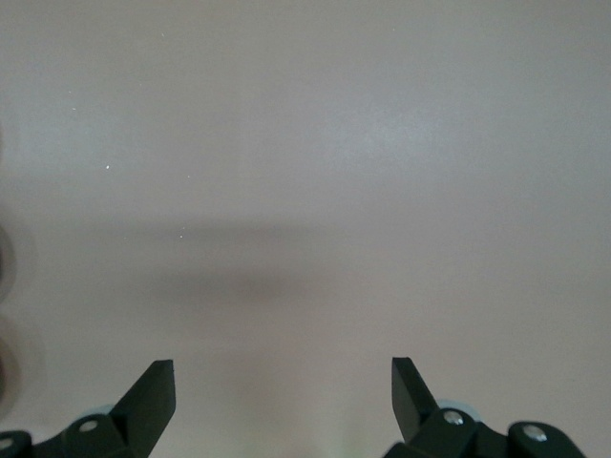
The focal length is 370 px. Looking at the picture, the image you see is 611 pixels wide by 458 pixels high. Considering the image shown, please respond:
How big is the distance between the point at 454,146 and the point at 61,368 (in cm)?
75.6

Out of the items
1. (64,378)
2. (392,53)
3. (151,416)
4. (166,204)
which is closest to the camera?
(151,416)

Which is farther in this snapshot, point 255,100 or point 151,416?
point 255,100

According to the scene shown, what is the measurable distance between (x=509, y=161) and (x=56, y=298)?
2.512 ft

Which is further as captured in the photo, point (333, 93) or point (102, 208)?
point (102, 208)

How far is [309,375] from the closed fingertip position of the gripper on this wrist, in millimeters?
495

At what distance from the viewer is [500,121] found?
1.787 ft

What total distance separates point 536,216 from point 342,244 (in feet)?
0.987

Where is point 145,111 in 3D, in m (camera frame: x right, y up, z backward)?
(-0.251, 0.185, -0.567)

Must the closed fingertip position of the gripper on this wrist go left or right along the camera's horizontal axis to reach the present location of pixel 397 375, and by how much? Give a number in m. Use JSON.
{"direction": "right", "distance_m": 0.045}

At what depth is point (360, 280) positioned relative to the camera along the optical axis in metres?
0.592

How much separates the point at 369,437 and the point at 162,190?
1.782ft

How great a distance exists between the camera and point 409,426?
12.7 cm

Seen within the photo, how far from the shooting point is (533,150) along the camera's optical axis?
54.9cm

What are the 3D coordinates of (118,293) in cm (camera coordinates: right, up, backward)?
(-31.7, -10.6, -61.5)

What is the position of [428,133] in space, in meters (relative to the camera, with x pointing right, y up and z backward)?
(0.180, 0.146, -0.552)

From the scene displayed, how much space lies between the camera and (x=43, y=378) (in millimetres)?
647

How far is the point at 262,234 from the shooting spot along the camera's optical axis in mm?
589

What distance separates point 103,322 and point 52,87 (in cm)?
38.8

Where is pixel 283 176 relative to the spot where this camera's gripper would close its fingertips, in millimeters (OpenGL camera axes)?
(-28, 143, -409)

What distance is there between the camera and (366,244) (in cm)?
58.3

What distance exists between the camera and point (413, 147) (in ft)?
1.827

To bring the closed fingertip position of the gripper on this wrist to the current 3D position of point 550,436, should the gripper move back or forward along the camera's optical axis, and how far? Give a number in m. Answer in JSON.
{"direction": "back", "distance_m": 0.071}

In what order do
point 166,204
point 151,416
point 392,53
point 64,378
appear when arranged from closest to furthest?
point 151,416
point 392,53
point 166,204
point 64,378

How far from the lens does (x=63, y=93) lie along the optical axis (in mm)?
569

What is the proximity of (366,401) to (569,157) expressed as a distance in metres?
0.501

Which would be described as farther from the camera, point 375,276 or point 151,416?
point 375,276
